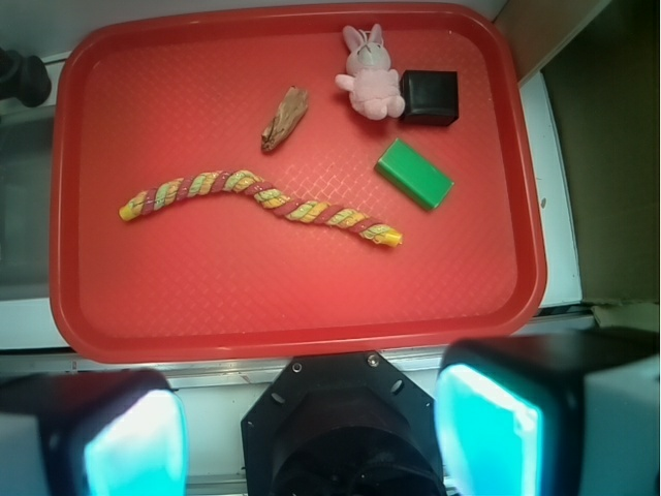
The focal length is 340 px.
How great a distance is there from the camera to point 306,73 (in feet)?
0.977

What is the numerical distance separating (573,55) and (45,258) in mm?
494

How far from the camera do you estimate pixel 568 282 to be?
0.962ft

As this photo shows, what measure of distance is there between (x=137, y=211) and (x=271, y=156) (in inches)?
4.71

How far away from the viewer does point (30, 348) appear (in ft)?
0.927

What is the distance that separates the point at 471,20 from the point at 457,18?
1.3 centimetres

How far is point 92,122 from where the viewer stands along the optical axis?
292mm

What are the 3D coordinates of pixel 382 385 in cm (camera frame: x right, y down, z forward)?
(5.4, 10.3, 26.3)

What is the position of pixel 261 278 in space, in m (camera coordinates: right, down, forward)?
(-0.043, 0.021, 0.284)

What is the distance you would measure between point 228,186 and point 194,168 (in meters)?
0.041

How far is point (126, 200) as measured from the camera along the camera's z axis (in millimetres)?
287

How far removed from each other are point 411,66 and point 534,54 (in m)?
0.101

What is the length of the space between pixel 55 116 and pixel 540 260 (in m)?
0.435

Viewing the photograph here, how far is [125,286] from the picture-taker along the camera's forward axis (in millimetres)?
282

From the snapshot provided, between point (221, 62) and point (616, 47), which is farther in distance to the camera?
point (221, 62)

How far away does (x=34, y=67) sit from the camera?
0.284m

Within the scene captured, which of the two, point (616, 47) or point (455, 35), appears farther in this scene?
point (455, 35)

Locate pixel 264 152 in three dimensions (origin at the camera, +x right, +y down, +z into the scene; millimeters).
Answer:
(-42, -87, 292)

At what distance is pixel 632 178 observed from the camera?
9.07 inches

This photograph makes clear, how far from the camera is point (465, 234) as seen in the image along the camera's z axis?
289mm
